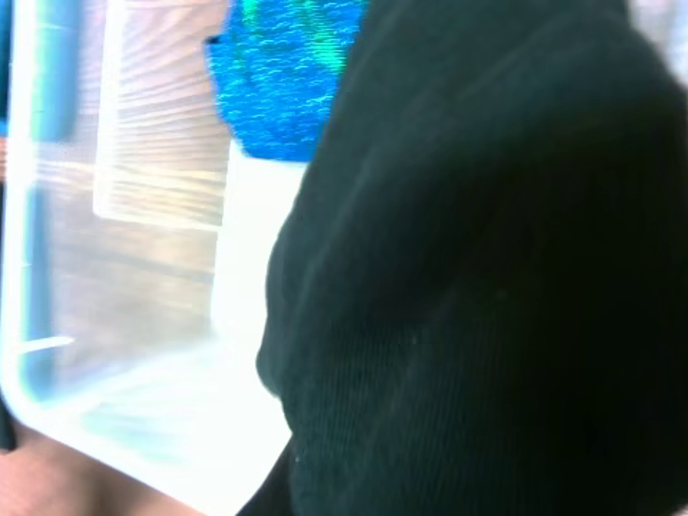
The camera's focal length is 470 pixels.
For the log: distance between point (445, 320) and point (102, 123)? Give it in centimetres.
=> 40.4
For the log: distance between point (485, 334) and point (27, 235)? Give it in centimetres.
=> 23.7
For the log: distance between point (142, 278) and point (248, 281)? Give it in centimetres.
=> 10.6
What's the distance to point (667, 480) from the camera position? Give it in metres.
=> 0.067
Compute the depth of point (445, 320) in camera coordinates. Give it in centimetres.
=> 7.5
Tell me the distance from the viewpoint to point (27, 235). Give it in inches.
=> 9.1
